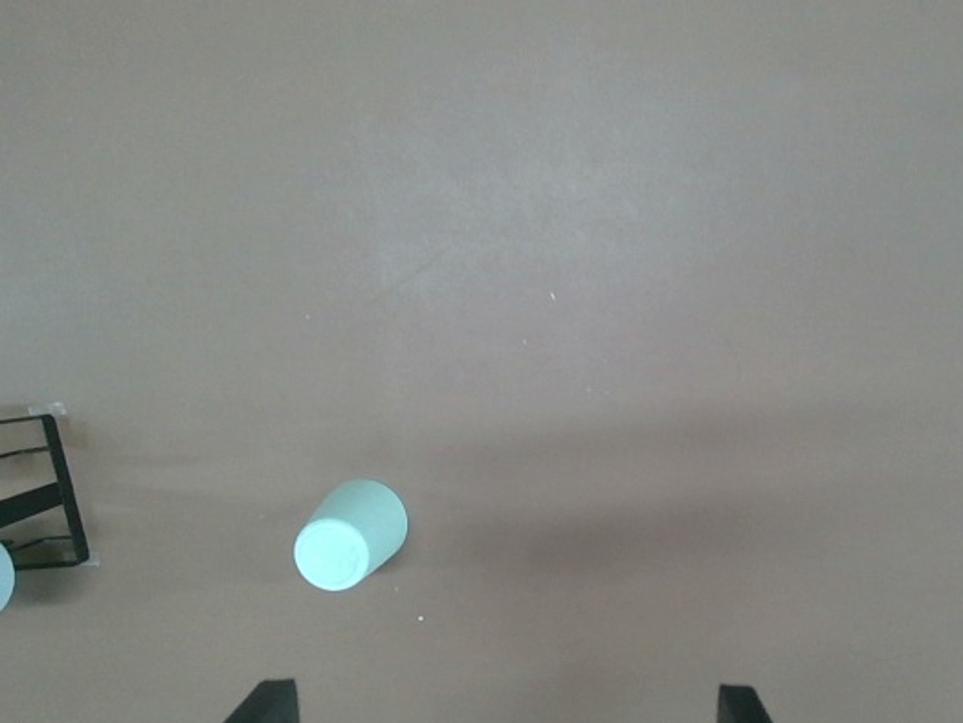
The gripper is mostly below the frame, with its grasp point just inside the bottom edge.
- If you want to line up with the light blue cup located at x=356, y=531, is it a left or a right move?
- Left.
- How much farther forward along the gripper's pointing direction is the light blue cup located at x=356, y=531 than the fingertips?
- Approx. 0.354 meters.
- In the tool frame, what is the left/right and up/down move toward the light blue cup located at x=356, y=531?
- 0.136 meters to the left, then 0.046 meters down.
